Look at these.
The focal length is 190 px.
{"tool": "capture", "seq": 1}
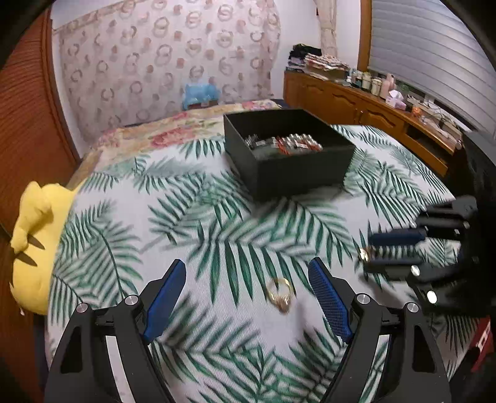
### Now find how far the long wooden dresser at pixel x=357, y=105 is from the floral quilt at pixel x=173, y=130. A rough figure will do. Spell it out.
Fifty-two inches.

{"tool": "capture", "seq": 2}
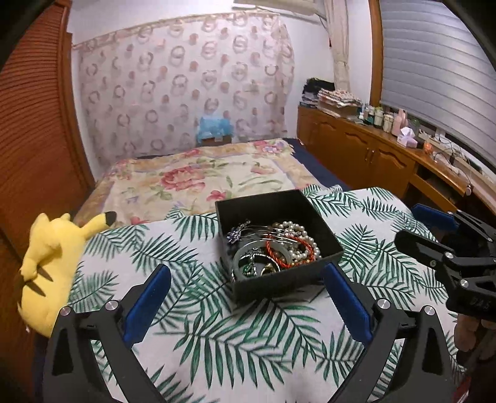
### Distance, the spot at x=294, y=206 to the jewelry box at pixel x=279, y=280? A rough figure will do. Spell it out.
Five inches.

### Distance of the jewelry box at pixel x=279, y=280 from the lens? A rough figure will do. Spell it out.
Seven inches.

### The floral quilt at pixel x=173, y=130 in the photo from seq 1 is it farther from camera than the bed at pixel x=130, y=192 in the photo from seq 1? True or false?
True.

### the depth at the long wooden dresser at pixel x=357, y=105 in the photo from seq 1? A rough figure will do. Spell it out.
Forty-four inches.

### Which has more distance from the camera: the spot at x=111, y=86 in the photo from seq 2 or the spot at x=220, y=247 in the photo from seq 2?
The spot at x=111, y=86 in the photo from seq 2.

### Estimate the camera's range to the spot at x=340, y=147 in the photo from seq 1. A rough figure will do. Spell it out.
Eight inches.

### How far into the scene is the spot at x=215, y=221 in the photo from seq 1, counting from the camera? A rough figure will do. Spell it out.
Seven inches.

